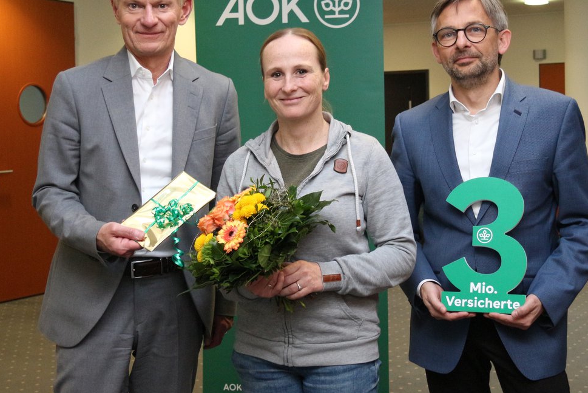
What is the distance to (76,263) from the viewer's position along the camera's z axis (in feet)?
6.91

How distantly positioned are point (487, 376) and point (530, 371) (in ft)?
0.68

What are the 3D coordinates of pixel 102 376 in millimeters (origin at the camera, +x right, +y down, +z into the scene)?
(-511, 480, 2087)

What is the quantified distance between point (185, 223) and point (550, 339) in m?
1.05

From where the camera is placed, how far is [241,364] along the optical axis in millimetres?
1989

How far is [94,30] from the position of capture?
7667 mm

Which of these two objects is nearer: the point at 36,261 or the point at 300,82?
the point at 300,82

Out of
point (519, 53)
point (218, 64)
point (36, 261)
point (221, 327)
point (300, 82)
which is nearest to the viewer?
point (300, 82)

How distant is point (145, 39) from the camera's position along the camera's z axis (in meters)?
2.08

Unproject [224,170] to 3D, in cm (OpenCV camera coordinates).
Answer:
(-18, -7, 205)

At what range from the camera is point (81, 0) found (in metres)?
7.54

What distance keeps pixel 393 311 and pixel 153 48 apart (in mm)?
4787

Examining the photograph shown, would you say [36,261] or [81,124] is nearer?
[81,124]

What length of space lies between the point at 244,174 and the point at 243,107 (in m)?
1.61

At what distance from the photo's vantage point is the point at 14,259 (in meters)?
7.11

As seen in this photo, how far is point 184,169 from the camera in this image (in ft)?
6.96

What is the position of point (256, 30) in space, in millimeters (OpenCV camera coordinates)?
(-166, -745, 3464)

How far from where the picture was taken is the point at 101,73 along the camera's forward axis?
6.95 ft

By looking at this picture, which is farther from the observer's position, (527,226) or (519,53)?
(519,53)

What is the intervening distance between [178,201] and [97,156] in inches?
11.3

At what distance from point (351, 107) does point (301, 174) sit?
1.52 meters

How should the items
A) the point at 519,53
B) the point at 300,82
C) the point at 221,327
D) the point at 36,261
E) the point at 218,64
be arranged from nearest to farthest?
1. the point at 300,82
2. the point at 221,327
3. the point at 218,64
4. the point at 36,261
5. the point at 519,53

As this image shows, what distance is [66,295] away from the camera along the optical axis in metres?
2.11
